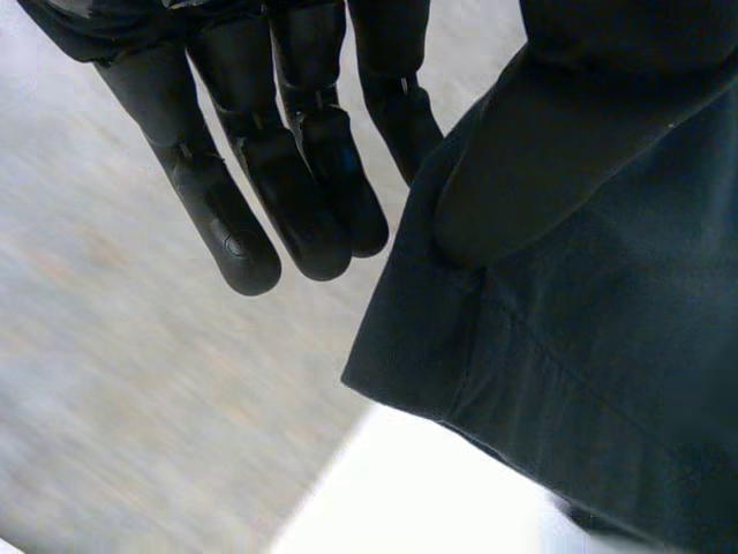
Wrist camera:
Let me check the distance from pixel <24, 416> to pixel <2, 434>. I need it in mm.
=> 29 mm
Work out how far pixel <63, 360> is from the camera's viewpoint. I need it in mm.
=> 542 mm
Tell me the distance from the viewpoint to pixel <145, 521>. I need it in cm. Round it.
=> 55 cm
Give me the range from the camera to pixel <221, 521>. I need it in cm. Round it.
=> 57 cm
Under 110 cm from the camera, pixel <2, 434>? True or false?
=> true
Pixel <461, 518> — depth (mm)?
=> 343 mm
